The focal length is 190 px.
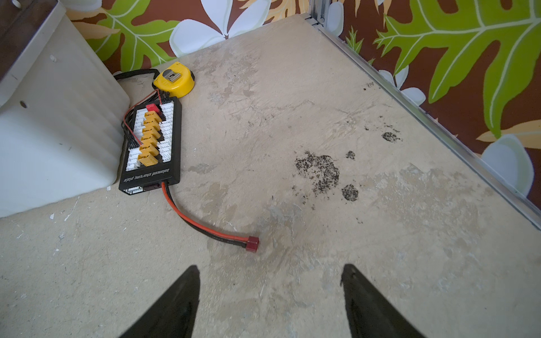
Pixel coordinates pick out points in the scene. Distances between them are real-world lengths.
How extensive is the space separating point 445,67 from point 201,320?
42.3 cm

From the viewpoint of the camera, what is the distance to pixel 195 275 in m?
0.090

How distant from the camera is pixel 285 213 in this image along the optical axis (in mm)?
215

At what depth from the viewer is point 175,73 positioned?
0.315 meters

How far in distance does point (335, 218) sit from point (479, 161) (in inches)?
9.78

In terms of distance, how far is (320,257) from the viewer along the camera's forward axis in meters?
0.192

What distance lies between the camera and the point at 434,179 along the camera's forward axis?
0.218 meters

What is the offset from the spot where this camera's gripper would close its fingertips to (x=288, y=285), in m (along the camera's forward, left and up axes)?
(0.089, -0.018, -0.056)

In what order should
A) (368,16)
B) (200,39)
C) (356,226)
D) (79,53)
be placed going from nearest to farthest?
(356,226), (79,53), (368,16), (200,39)

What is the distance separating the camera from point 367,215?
20.6 cm

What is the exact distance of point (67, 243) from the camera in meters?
0.222

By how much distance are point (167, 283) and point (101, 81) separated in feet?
0.855

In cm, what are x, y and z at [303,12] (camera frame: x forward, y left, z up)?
(45.2, -7.9, 34.6)

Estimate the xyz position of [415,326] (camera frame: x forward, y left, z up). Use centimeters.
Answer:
(16.1, -12.4, -12.7)

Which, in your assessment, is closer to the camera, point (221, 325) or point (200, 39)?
point (221, 325)

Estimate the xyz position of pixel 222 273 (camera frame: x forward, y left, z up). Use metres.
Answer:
(0.193, 0.048, -0.101)

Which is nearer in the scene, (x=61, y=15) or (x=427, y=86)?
(x=61, y=15)

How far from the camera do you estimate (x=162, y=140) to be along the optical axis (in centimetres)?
26.4

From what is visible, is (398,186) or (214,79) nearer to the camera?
(398,186)

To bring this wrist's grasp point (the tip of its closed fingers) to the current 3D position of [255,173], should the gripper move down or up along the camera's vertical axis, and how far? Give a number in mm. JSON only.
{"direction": "up", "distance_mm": 43}

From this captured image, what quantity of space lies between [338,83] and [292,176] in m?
0.173

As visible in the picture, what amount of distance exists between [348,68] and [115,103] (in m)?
0.367

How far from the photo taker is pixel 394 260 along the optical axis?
18.4 centimetres

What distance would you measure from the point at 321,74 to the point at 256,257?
281 mm

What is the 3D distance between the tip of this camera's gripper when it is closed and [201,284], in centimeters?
13.1

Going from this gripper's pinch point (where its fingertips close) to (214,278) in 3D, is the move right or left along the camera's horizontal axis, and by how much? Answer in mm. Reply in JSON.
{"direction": "left", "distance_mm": 55}

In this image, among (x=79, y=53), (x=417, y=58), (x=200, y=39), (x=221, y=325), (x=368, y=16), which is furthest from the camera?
(x=200, y=39)
